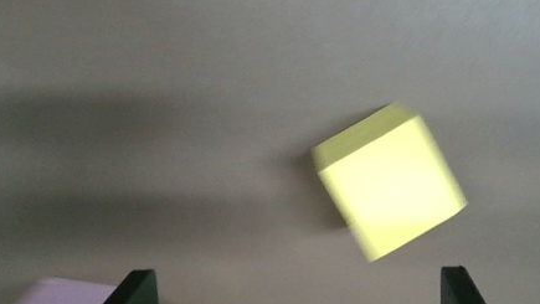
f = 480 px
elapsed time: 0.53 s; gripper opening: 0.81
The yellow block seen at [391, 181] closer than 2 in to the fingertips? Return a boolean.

False

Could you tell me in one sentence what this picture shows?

A slightly blurry yellow block sits on a plain grey surface, with dark gripper tips at the bottom edge and part of a purple object in the lower left corner.

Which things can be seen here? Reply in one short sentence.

A yellow block, part of a purple object, two dark gripper tips and a grey surface are in view.

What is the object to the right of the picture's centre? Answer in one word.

Block

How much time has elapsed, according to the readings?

0.53 s has elapsed

